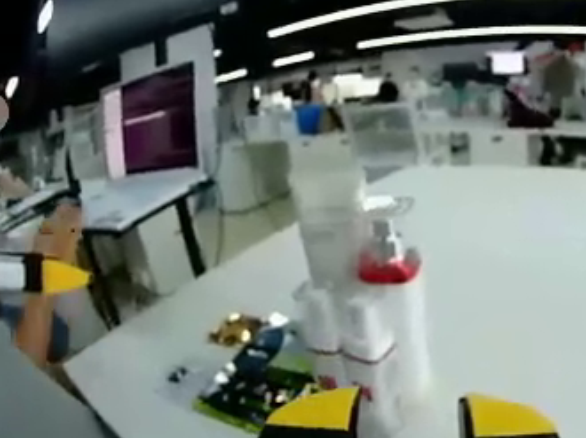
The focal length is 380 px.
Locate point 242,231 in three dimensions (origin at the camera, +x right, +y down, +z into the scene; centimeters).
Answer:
(-45.8, 10.8, 336.3)

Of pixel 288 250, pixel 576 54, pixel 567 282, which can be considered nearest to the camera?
pixel 567 282

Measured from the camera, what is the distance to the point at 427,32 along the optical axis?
444.2 centimetres

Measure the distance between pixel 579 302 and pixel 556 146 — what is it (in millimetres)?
2510

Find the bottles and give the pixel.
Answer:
[359, 300]

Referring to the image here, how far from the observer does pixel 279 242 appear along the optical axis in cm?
72.4

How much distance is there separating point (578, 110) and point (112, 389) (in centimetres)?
399.6

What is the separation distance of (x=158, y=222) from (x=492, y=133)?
7.095 ft

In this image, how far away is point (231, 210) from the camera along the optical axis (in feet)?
13.026

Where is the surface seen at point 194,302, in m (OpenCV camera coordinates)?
(-0.152, 0.119, 0.540)

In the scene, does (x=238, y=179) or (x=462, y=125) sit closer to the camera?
(x=462, y=125)

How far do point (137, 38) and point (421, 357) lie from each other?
2.552 ft

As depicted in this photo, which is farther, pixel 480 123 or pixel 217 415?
pixel 480 123

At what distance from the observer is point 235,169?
153.37 inches

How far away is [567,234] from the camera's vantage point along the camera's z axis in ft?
1.638

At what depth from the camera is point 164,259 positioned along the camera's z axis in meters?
2.101

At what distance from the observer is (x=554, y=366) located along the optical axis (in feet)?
0.834

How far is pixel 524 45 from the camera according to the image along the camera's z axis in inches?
152.79
